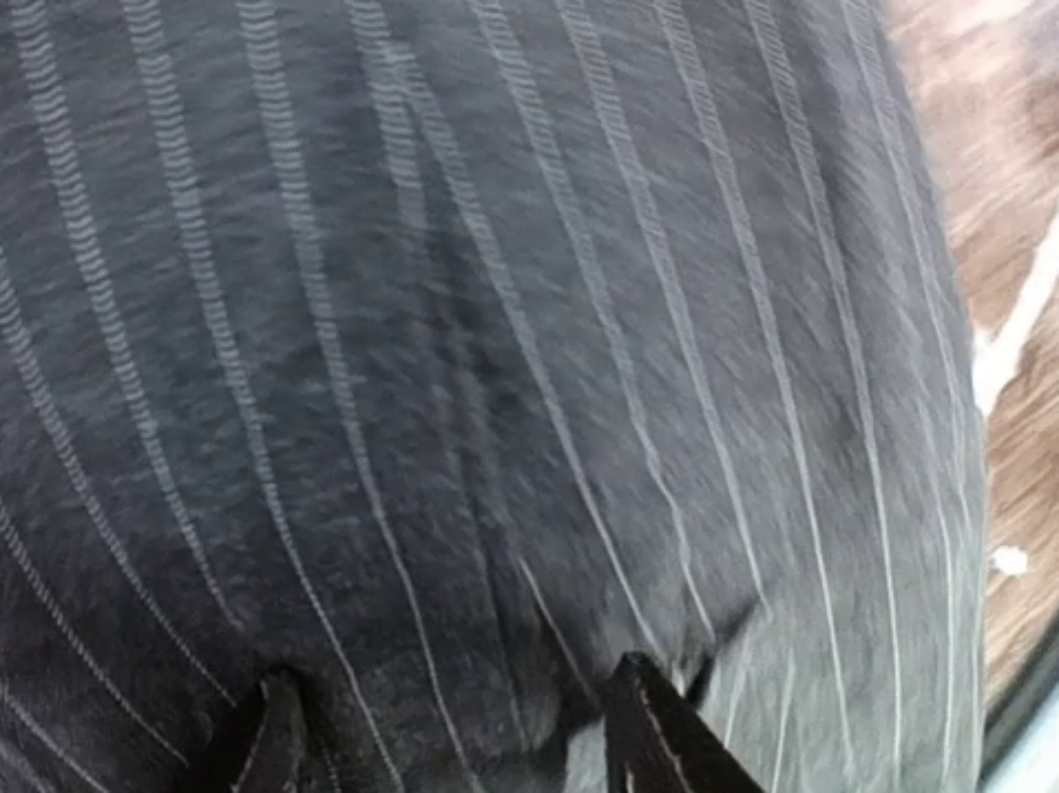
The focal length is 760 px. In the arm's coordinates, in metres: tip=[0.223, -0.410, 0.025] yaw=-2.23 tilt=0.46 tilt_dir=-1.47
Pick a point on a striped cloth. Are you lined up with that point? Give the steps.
Striped cloth: at (350, 239)
Where the gripper would land: (440, 664)
Offset right in the image ≈ -0.010 m
Offset up in the image ≈ 0.060 m
Image right, in the arm's axes = (cos(yaw), sin(yaw)) = (cos(-2.23), sin(-2.23)) = (-0.612, -0.790)
Image up, in the arm's axes = (-sin(yaw), cos(yaw)) = (0.790, -0.612)
Move = offset right × image right + offset up × image up = -0.010 × (-0.612, -0.790) + 0.060 × (0.790, -0.612) = (0.054, -0.029) m
Target = tip + move = (0.223, -0.410) + (0.054, -0.029) = (0.277, -0.439) m
Distance to move = √(0.054² + (-0.029)²) = 0.061 m
Lined up (within 0.02 m)? 0.061 ≥ 0.02, so no
